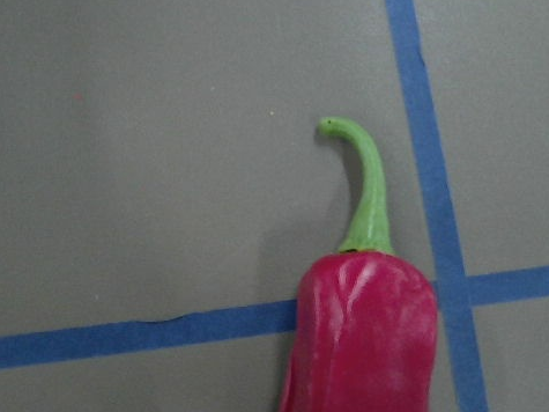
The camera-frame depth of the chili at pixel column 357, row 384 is 139 mm.
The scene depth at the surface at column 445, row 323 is 173 mm.
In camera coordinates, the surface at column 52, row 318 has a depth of 174 mm.
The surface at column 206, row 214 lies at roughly 178 mm from the camera.
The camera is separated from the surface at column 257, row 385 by 171 mm.
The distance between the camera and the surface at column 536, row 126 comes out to 181 mm.
